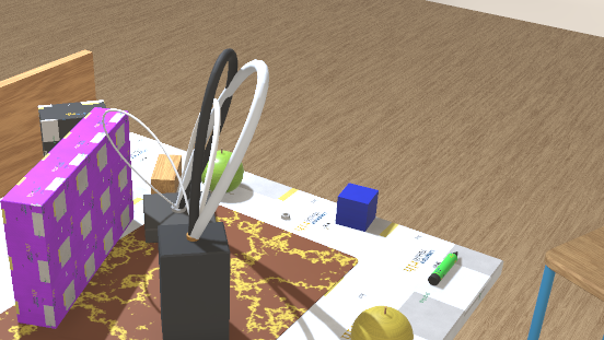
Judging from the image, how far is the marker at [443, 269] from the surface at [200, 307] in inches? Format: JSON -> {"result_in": 15.3}
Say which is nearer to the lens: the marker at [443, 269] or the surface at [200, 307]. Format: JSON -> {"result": "surface at [200, 307]"}
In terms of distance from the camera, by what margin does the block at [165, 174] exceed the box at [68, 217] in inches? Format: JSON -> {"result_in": 12.7}
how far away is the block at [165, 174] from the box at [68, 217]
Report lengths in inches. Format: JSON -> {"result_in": 13.2}
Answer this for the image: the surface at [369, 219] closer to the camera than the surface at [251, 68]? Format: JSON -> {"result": false}
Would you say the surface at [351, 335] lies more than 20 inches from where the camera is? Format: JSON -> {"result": true}
